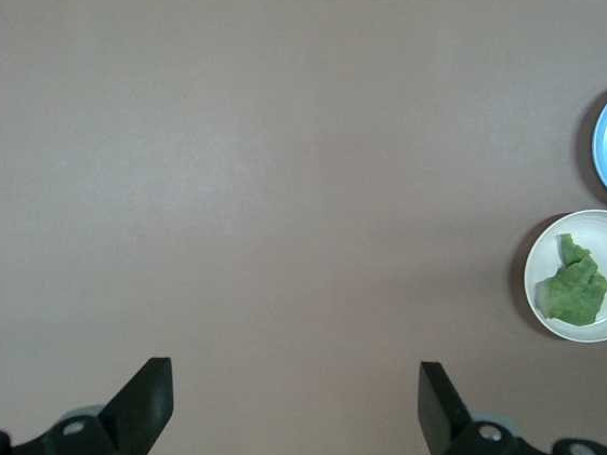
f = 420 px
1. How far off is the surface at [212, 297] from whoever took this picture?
Around 642 mm
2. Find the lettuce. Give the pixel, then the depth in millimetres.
[576, 282], 589 mm
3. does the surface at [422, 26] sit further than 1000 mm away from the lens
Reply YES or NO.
NO
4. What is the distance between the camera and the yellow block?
I don't see a yellow block.
